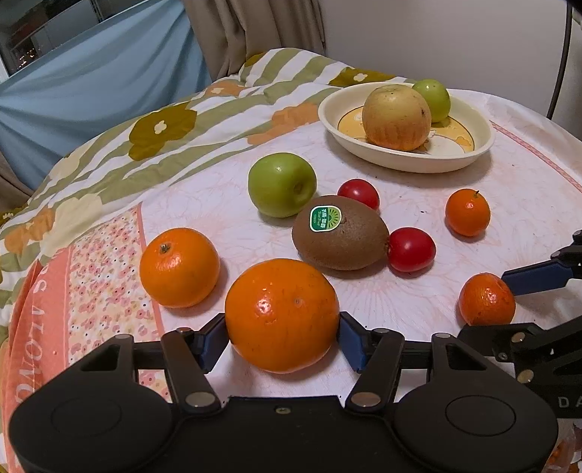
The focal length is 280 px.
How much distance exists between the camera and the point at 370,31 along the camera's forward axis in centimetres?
96.9

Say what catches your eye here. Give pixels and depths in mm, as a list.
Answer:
- blue curtain (81, 95): 946 mm

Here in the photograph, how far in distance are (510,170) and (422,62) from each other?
3.055 ft

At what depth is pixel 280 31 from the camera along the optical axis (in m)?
1.132

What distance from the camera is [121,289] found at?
0.213 m

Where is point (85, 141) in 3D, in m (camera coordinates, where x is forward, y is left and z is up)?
(1.087, 1.038, 0.507)

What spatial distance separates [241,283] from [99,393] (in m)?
0.091

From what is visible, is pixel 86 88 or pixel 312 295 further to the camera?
pixel 86 88

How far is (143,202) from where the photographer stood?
29.3cm

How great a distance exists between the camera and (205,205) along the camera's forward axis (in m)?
0.265

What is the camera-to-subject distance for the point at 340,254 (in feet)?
0.558

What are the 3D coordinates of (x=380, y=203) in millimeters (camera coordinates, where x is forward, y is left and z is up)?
(216, -71, 27)

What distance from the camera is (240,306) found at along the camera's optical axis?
12.8 cm

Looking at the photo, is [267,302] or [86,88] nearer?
[267,302]

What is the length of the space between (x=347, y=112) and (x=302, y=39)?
1279mm

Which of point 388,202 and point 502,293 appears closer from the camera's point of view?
point 502,293

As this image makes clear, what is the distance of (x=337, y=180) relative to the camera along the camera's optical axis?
255mm

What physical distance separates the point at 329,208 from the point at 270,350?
3.79 inches
